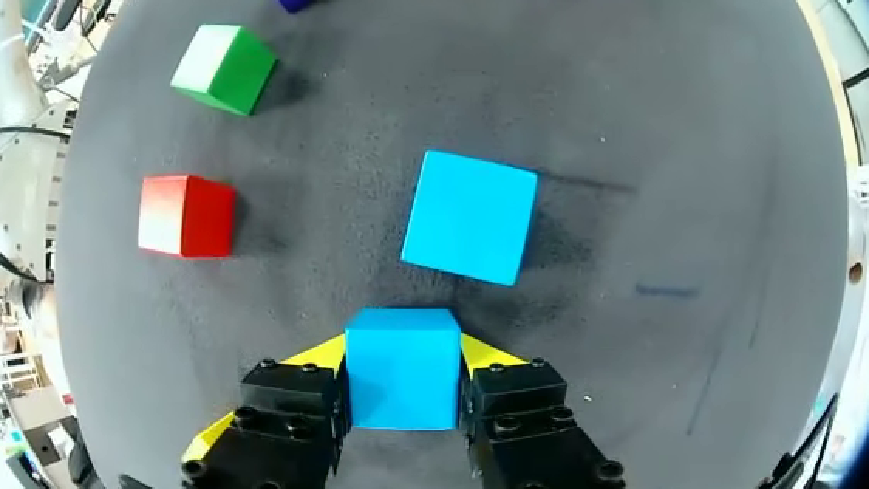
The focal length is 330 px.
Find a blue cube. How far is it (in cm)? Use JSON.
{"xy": [472, 209], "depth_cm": 8.1}
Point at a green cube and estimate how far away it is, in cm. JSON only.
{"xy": [224, 67], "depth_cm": 9.9}
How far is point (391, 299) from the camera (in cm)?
11.2
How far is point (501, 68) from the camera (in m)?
0.112
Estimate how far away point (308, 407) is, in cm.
6.2
